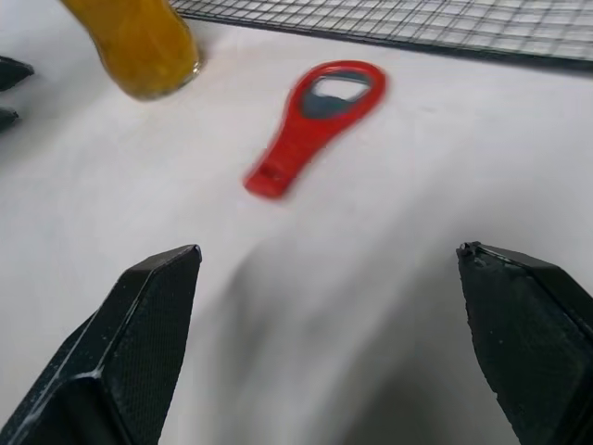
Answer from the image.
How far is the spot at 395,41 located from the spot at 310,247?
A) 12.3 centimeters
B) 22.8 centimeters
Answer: A) 12.3 centimeters
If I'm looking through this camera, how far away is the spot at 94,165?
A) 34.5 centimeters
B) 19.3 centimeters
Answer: B) 19.3 centimeters
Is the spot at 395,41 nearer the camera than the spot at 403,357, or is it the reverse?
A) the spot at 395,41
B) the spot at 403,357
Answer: B) the spot at 403,357
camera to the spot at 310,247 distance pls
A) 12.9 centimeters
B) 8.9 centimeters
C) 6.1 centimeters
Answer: A) 12.9 centimeters
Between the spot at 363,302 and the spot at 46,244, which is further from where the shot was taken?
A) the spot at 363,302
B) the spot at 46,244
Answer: B) the spot at 46,244
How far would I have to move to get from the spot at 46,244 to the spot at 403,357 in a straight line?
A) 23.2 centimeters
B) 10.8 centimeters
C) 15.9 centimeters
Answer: C) 15.9 centimeters
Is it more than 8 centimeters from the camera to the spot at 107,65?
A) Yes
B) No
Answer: A) Yes
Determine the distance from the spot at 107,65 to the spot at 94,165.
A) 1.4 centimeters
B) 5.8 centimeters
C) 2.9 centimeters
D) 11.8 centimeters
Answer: B) 5.8 centimeters
